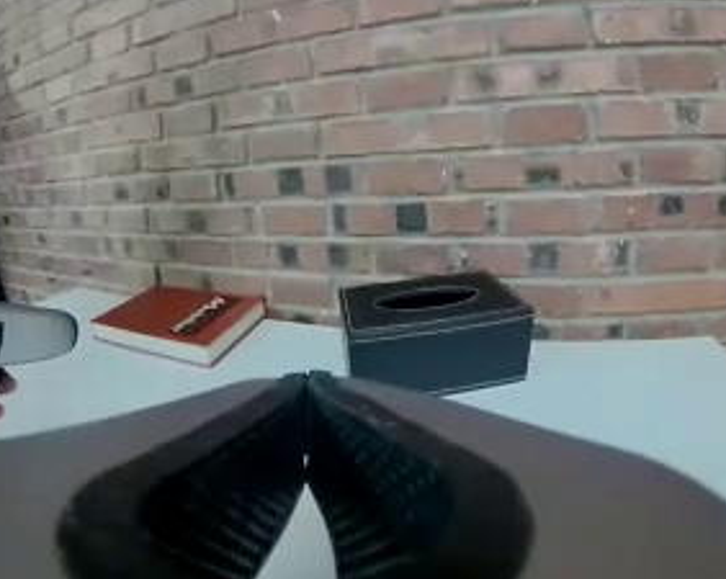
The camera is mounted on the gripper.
Going by depth from the camera, is the spot at pixel (444, 88) the nearer one relative to the spot at pixel (214, 320)? Return a boolean. -> true
What's the distance to the spot at pixel (37, 101) from the camera position? A rough figure will do. Don't use digits. -> twenty-four inches
How far off is the spot at pixel (441, 310) from whoever took this picture? A rough figure will do. Don't use digits. -> seventeen inches
Can you tell how far the spot at pixel (173, 320) is from the camera? A rough figure will do. Don't use digits. -> twenty-two inches
What's the camera depth reading for the spot at pixel (387, 181)? A rough figure will do. Don't use digits. -> twenty inches
Estimate the distance from the camera to the spot at pixel (207, 81). A rough figure will do. Don't use digits. -> twenty inches
